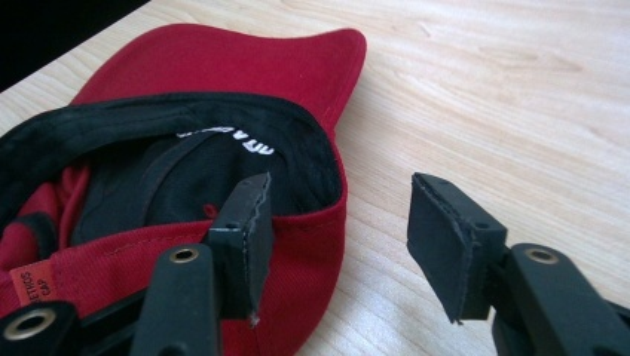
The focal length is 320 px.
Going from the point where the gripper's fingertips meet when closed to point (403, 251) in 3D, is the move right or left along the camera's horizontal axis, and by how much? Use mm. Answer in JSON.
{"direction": "right", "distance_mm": 32}

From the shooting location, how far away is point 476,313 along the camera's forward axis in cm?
7.6

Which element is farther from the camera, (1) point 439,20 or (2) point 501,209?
(1) point 439,20

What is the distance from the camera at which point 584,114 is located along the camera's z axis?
0.583ft

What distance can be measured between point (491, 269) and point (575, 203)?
0.373ft

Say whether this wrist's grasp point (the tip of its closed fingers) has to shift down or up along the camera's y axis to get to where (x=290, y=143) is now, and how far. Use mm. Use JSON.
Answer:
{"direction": "up", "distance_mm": 26}

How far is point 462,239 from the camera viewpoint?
2.90 inches

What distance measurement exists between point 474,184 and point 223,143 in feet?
0.469

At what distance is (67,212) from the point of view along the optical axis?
0.579ft

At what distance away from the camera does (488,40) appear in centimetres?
22.9

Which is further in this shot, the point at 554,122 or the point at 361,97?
the point at 361,97

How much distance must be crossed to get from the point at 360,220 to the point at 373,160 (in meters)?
0.038

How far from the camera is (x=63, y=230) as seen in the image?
0.171 meters

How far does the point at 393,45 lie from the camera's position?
0.244 meters

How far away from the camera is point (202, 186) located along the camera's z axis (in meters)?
0.178

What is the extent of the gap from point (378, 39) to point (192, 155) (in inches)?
6.53

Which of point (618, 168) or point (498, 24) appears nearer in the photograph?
point (618, 168)

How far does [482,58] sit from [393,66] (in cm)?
5.9

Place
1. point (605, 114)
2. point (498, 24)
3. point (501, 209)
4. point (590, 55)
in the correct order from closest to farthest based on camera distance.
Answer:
point (501, 209)
point (605, 114)
point (590, 55)
point (498, 24)

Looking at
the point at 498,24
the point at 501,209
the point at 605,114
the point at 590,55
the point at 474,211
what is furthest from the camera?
the point at 498,24

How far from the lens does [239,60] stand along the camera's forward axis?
24.2cm

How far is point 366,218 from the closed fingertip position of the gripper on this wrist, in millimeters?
55

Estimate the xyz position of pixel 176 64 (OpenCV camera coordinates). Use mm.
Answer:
(-102, -83, 236)

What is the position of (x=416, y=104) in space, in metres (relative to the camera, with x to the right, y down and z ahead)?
(0.064, -0.046, 0.203)

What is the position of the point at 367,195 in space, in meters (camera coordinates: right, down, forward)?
(0.028, 0.009, 0.171)

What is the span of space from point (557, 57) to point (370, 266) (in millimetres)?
187

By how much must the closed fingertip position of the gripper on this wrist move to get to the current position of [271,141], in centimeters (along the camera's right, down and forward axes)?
(-3.5, -2.8, 8.1)
